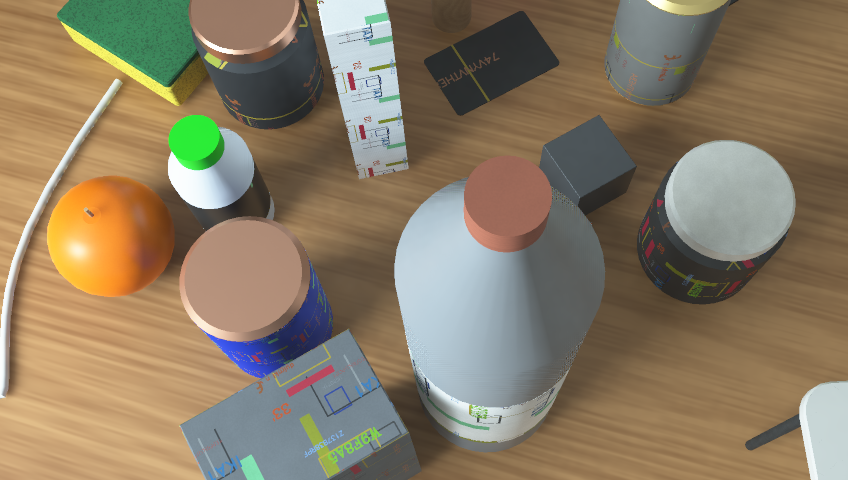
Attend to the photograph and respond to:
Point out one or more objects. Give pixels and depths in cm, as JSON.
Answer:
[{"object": "bottle", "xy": [496, 301], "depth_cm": 35.6}, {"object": "jar", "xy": [259, 58], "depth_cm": 59.7}]

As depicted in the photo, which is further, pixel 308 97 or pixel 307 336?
pixel 308 97

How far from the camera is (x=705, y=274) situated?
1.868 ft

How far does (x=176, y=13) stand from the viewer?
0.682 metres

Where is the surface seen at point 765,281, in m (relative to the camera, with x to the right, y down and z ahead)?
(0.227, 0.028, 0.632)

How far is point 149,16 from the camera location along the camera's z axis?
682 millimetres

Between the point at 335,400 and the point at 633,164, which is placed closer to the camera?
the point at 335,400

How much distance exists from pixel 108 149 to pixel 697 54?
1.358 feet

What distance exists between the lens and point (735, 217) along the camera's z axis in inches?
21.52

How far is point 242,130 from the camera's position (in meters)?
0.686

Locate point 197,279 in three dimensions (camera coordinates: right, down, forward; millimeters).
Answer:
(-126, 22, 531)

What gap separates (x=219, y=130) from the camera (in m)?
0.579

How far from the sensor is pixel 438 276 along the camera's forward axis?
14.40 inches

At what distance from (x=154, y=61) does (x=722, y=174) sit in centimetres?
39.1

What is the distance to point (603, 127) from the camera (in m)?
0.627

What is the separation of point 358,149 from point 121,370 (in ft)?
0.701

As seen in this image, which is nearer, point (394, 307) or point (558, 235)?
point (558, 235)

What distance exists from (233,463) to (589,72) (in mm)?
393
